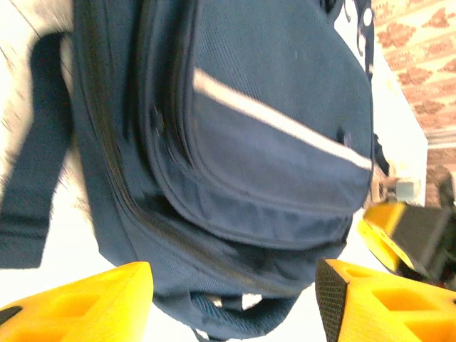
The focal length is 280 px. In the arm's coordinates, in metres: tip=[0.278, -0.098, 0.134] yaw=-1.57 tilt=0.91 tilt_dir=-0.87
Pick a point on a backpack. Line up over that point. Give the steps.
Backpack: at (217, 115)
Going straight down, the gripper lands at: (127, 244)
Offset right in the picture ≈ 0.035 m
Offset up in the picture ≈ 0.071 m
Picture right, in the arm's axes = (cos(yaw), sin(yaw)) = (cos(-1.57), sin(-1.57)) = (0.001, -1.000)
Picture up, in the arm's axes = (-sin(yaw), cos(yaw)) = (1.000, 0.001)
Move = offset right * picture right + offset up * picture up = 0.035 * (0.001, -1.000) + 0.071 * (1.000, 0.001) = (0.071, -0.035) m
Goal = tip + move = (0.278, -0.098) + (0.071, -0.035) = (0.349, -0.133) m
Distance to move = sqrt(0.071^2 + (-0.035)^2) = 0.079 m
Already lined up (within 0.02 m)? 0.079 >= 0.02, so no
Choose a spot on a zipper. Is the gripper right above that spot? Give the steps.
Zipper: at (144, 219)
Going straight down, the gripper lands at: (127, 244)
Offset right in the picture ≈ 0.004 m
Offset up in the picture ≈ 0.014 m
Picture right, in the arm's axes = (cos(yaw), sin(yaw)) = (cos(-1.57), sin(-1.57)) = (0.001, -1.000)
Picture up, in the arm's axes = (-sin(yaw), cos(yaw)) = (1.000, 0.001)
Move = offset right * picture right + offset up * picture up = 0.004 * (0.001, -1.000) + 0.014 * (1.000, 0.001) = (0.014, -0.004) m
Goal = tip + move = (0.278, -0.098) + (0.014, -0.004) = (0.292, -0.102) m
Distance to move = sqrt(0.014^2 + (-0.004)^2) = 0.015 m
Lined up (within 0.02 m)? 0.015 < 0.02, so yes
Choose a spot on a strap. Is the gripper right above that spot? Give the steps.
Strap: at (30, 185)
Going straight down, the gripper lands at: (127, 244)
Offset right in the picture ≈ -0.043 m
Offset up in the picture ≈ 0.033 m
Picture right, in the arm's axes = (cos(yaw), sin(yaw)) = (cos(-1.57), sin(-1.57)) = (0.001, -1.000)
Picture up, in the arm's axes = (-sin(yaw), cos(yaw)) = (1.000, 0.001)
Move = offset right * picture right + offset up * picture up = -0.043 * (0.001, -1.000) + 0.033 * (1.000, 0.001) = (0.033, 0.043) m
Goal = tip + move = (0.278, -0.098) + (0.033, 0.043) = (0.311, -0.055) m
Distance to move = sqrt(0.033^2 + 0.043^2) = 0.054 m
Lined up (within 0.02 m)? 0.054 >= 0.02, so no
